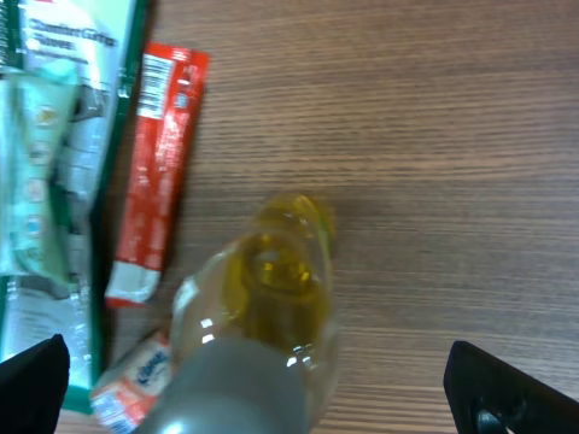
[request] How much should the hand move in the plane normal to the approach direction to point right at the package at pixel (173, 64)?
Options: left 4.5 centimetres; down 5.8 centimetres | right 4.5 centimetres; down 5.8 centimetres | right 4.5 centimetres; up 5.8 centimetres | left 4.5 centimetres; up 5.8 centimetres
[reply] left 4.5 centimetres; up 5.8 centimetres
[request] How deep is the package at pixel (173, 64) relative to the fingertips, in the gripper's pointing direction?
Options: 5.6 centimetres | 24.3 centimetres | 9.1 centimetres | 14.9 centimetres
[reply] 14.9 centimetres
